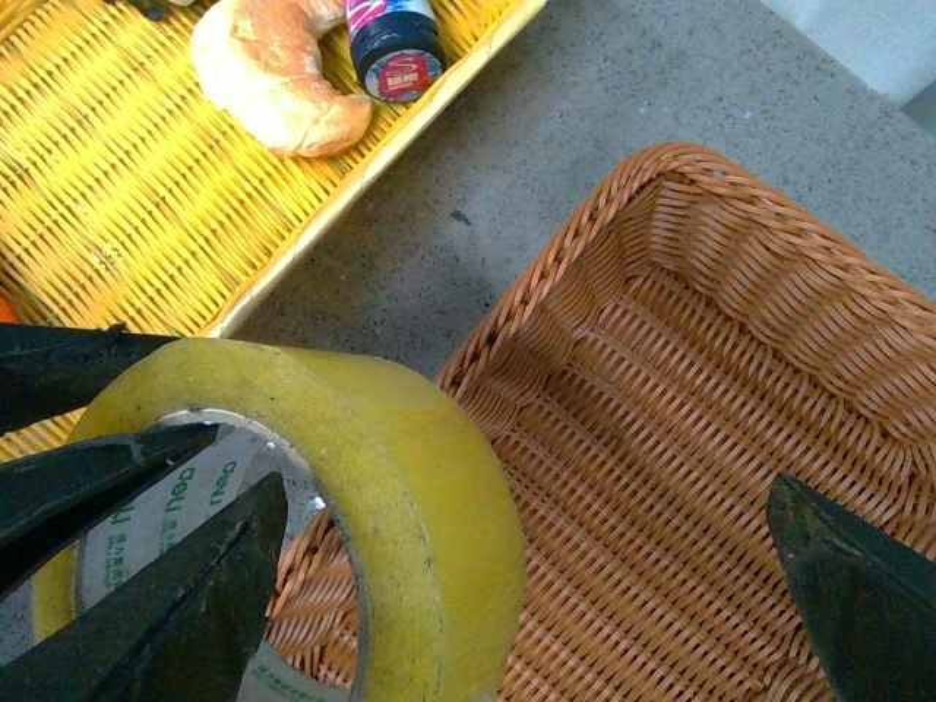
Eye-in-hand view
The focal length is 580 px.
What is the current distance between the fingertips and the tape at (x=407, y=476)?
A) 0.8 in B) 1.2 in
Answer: A
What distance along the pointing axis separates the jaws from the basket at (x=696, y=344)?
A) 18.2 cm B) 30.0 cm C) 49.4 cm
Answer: A
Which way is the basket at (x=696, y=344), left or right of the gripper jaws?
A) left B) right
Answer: B
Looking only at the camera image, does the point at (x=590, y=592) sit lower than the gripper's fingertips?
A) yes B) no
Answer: A
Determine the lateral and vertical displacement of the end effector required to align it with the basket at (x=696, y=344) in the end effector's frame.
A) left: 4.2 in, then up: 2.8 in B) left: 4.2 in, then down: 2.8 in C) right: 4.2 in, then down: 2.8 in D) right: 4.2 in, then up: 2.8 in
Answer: C
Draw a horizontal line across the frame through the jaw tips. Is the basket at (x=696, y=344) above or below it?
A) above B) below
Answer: A
